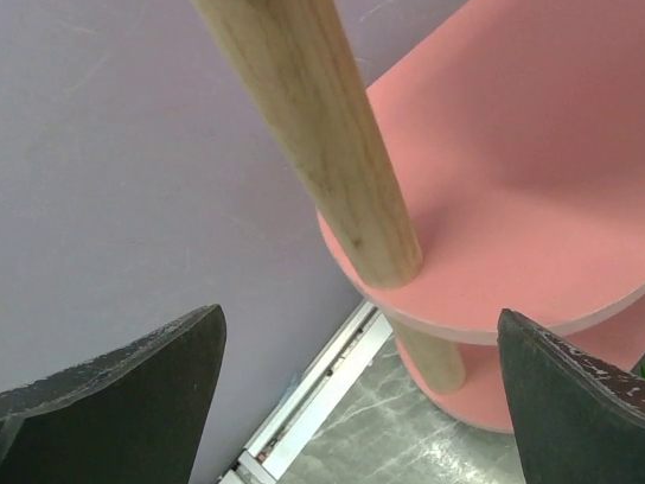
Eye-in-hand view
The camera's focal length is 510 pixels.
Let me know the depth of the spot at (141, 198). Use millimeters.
285 millimeters.
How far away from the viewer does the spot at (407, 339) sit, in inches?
10.8 inches.
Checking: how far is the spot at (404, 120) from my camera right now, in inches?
10.6 inches.
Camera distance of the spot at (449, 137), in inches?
9.9 inches.
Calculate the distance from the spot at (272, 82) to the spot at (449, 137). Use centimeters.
14.5 centimeters.
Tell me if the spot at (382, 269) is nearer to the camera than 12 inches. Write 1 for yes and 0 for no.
1
